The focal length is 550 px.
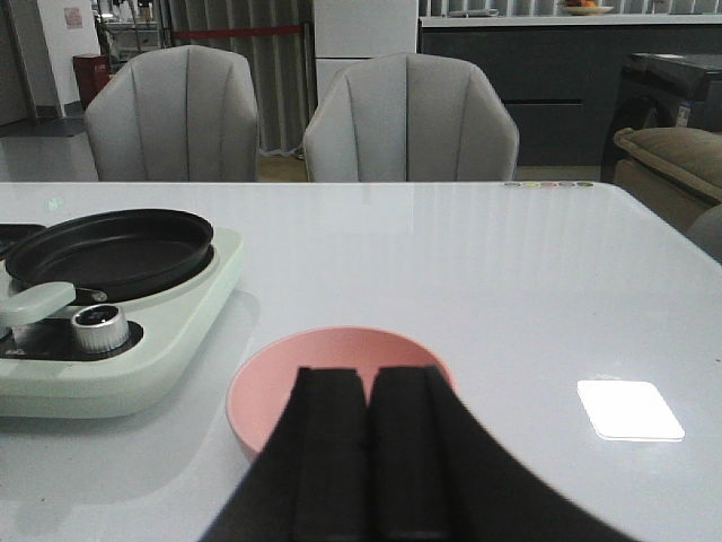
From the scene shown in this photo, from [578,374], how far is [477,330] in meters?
0.092

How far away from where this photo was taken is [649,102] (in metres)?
1.897

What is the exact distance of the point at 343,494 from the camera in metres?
0.077

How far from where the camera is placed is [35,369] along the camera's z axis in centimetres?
34.9

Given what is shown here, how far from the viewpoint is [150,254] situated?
0.517 meters

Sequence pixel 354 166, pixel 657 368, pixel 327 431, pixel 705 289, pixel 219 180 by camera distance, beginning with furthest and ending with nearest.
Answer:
pixel 219 180 → pixel 354 166 → pixel 705 289 → pixel 657 368 → pixel 327 431

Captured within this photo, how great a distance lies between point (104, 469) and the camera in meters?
0.352

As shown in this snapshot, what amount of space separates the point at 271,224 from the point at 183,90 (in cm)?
102.1

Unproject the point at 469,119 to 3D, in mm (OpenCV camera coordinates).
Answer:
(256, -316, 1267)

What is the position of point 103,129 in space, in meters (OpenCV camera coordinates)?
(-0.694, -0.351, 1.529)

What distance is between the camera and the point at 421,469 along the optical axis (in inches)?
3.32

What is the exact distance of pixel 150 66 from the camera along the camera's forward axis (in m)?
1.573

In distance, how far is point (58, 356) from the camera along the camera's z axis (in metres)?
0.360

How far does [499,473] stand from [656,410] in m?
0.380

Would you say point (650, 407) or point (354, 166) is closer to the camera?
point (650, 407)

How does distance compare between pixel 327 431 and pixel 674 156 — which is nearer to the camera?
pixel 327 431

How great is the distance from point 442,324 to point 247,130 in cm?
110.3

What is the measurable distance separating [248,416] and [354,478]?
270 millimetres

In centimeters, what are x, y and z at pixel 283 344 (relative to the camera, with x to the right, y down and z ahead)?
(-5.0, 5.9, 37.5)

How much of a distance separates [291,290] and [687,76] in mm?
1664

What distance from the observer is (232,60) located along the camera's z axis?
61.41 inches

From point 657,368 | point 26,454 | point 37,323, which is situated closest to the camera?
point 26,454

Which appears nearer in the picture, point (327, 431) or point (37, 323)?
point (327, 431)
